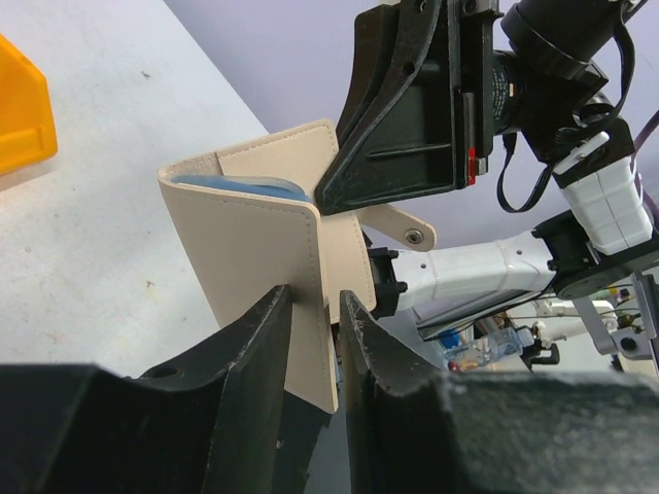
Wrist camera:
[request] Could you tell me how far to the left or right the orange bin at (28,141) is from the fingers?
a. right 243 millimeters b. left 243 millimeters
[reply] b
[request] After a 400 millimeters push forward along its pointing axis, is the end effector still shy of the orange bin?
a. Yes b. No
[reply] b
